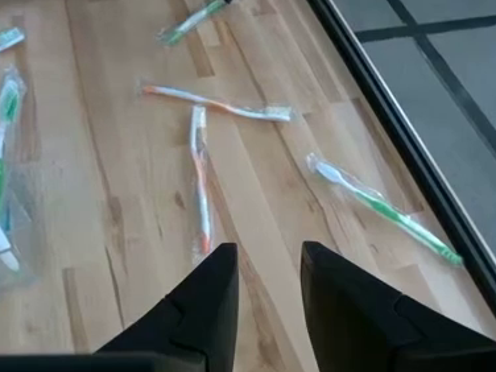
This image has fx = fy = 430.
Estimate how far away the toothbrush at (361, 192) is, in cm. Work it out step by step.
True size ≈ 20.0 cm
Edge pixels: (307, 156), (462, 260)
Size in pixels = sqrt((462 - 307)^2 + (260 - 156)^2) = 187 px
Depth = focal length * true size / size in pixels = 430 * 20.0 / 187 = 46.0 cm
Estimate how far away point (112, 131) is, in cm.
49.3
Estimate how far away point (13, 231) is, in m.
0.421
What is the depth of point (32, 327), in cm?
38.0
